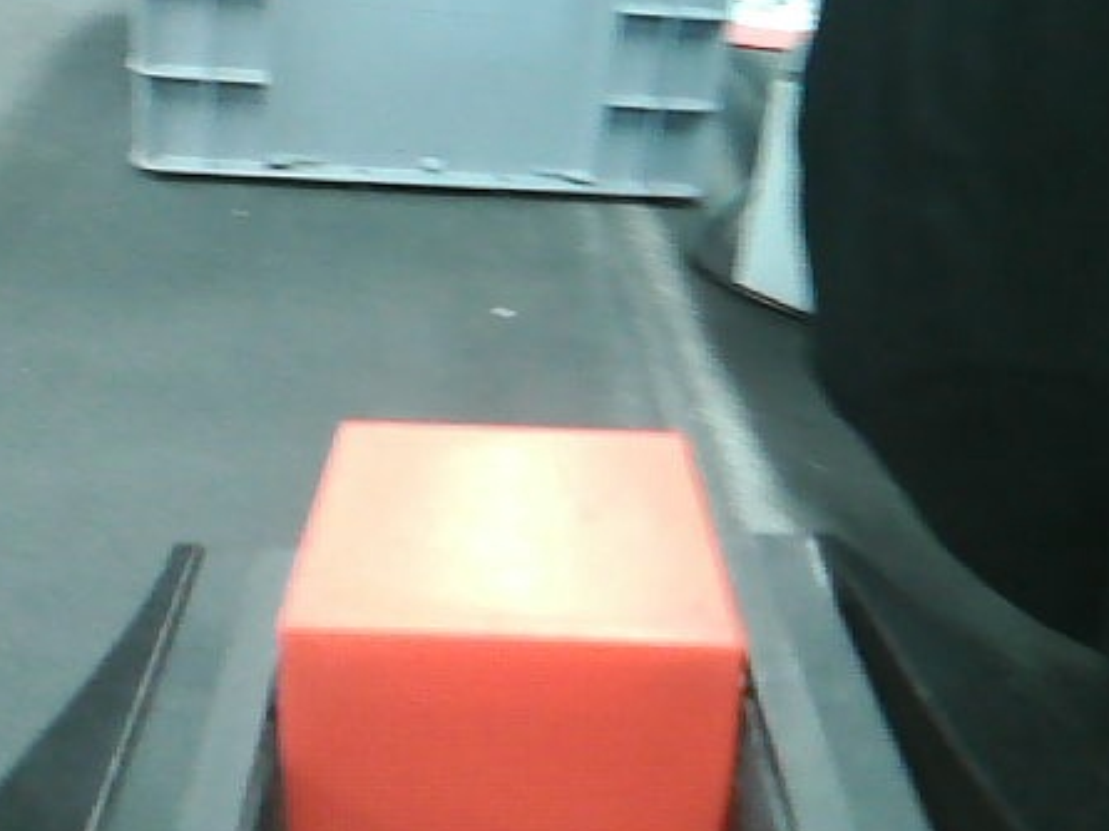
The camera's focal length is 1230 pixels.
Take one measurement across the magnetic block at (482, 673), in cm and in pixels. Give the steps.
Real span: about 3.7 cm
Endpoints: (277, 673), (744, 673)
Apparent span = 744 - 277 = 467 px
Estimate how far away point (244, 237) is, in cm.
77.2
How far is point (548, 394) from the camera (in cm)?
62.7
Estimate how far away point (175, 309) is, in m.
0.67
